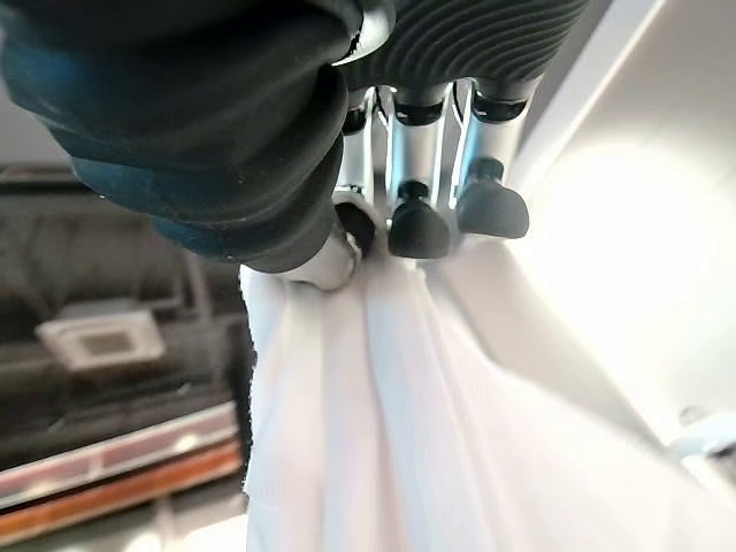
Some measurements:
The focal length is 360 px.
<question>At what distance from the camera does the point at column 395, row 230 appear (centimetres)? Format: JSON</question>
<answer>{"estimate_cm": 12.9}</answer>
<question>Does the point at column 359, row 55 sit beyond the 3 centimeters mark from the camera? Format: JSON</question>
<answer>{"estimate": true}</answer>
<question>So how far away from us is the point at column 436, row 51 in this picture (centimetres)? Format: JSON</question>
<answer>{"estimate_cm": 8.2}</answer>
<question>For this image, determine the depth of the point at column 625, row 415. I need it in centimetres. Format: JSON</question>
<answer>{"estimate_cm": 13.5}</answer>
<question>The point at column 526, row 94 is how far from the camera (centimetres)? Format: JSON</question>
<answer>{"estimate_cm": 10.8}</answer>
